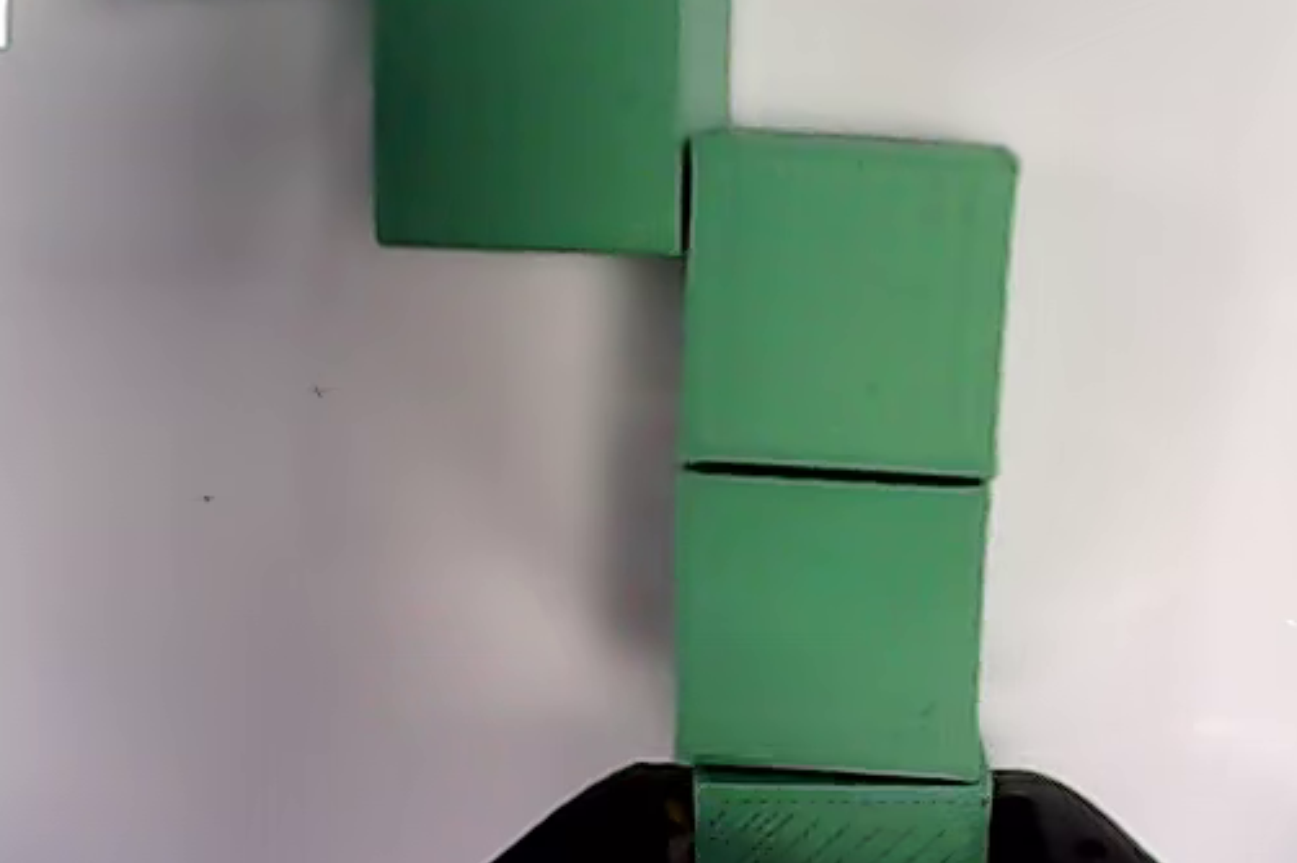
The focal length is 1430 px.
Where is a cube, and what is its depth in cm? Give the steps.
Location: (848, 254)
Edge pixels: (837, 467), (856, 142)
Apparent size = √((856 - 837)² + (467 - 142)²) = 326 px
True size ≈ 2.2 cm
Depth = focal length · true size / apparent size = 1430 · 2.2 / 326 = 9.7 cm
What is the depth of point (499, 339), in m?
0.108
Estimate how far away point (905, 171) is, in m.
0.089
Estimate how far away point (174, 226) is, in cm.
10.7
